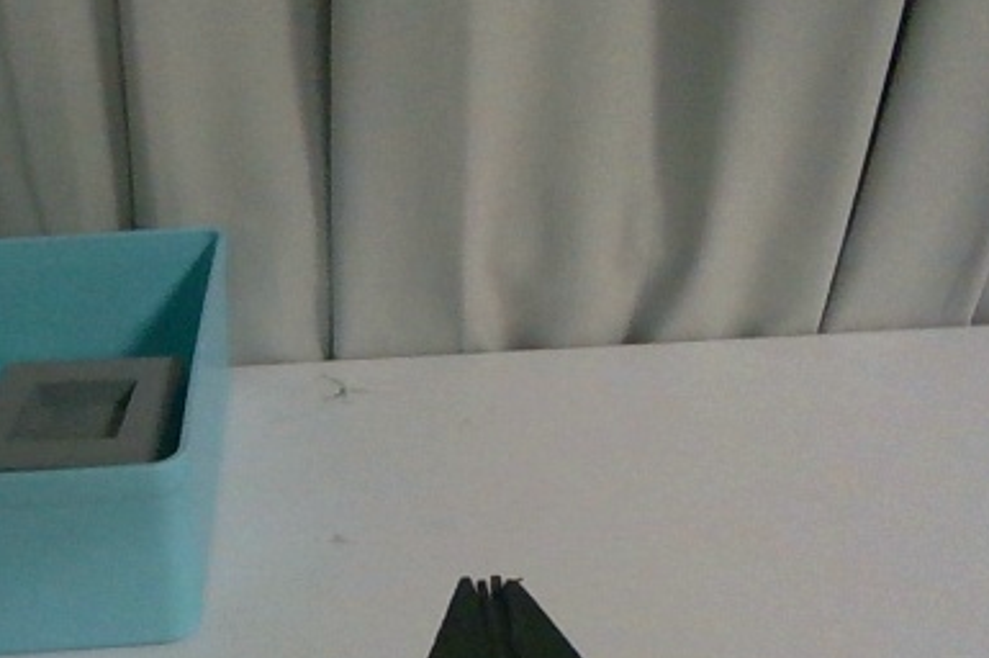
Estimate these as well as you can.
Question: lateral offset of the blue box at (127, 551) from the gripper fingers, in centimeters? Positive means right.
Answer: -10.6

Question: How much farther forward along the tool axis is the blue box than the fingertips, in centimeters?
Answer: 24.8

